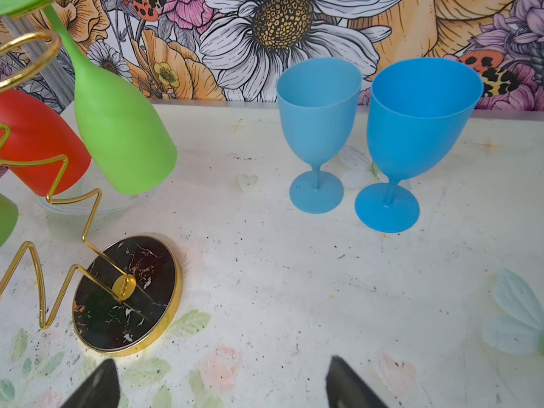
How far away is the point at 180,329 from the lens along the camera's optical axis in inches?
13.35

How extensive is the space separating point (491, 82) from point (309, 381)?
0.471 meters

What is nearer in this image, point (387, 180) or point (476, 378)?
point (476, 378)

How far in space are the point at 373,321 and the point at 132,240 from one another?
33.1cm

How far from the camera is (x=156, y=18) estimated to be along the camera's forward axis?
527 mm

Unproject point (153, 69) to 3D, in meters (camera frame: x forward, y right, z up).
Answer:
(0.623, -0.276, 0.288)

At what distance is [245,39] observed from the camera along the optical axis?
519 mm

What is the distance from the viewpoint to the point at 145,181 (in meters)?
0.274

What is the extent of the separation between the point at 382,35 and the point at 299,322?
0.406m

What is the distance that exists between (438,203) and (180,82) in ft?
1.763

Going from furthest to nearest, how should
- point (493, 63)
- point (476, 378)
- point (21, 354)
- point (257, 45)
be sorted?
1. point (257, 45)
2. point (493, 63)
3. point (21, 354)
4. point (476, 378)

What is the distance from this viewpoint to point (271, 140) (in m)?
0.511

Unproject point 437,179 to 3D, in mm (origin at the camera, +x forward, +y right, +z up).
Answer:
(428, 214, 30)

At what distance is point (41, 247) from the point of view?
1.428 ft

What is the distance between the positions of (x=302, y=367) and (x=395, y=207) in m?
0.222

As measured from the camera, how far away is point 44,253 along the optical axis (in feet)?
1.404

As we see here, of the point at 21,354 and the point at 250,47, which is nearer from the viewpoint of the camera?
the point at 21,354

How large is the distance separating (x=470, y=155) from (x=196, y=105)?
1.571 feet

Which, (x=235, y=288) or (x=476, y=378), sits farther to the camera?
(x=235, y=288)

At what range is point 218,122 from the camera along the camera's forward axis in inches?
22.13

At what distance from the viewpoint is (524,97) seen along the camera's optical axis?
1.610ft

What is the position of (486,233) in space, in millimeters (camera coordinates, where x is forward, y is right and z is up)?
(377, 239, -32)

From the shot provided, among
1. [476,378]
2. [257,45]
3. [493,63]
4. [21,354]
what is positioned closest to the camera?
[476,378]
